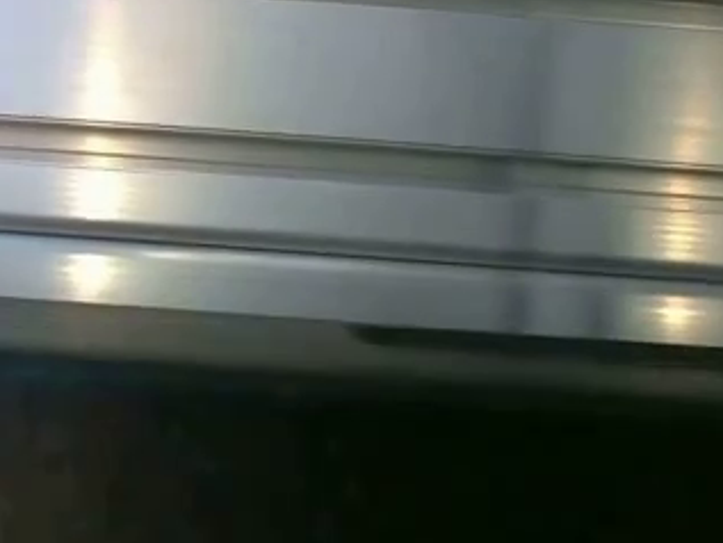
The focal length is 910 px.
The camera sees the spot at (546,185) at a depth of 20.9 centimetres.
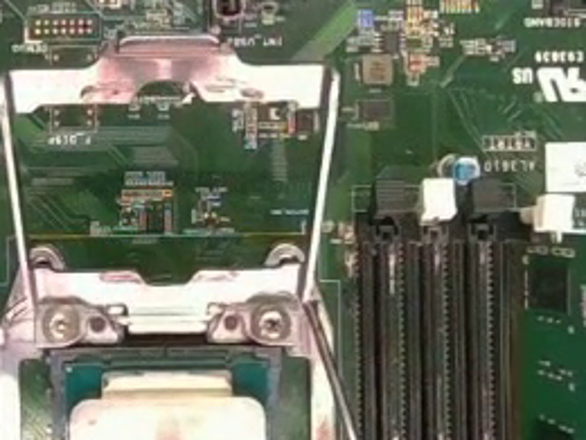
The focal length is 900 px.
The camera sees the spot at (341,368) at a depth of 20.8 centimetres.
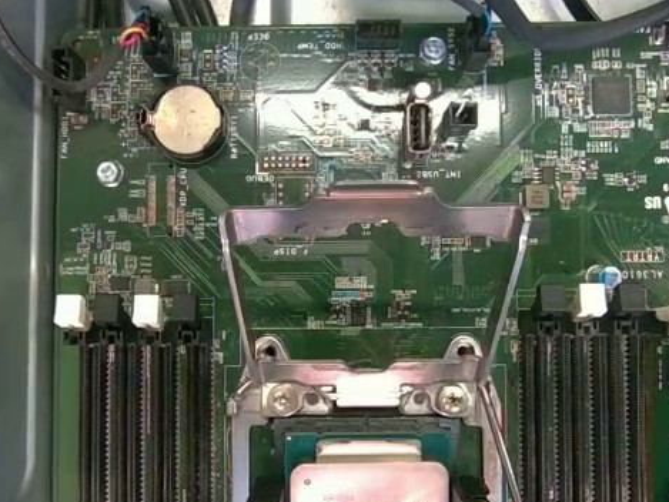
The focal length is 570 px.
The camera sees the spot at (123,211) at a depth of 16.4 centimetres.
